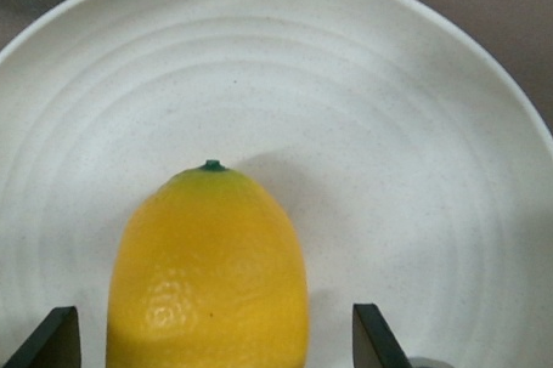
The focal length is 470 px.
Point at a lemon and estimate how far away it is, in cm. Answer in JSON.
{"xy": [208, 322], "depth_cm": 12.0}
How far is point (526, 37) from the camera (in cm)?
16.3
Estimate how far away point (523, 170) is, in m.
0.148
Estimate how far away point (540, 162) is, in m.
0.144
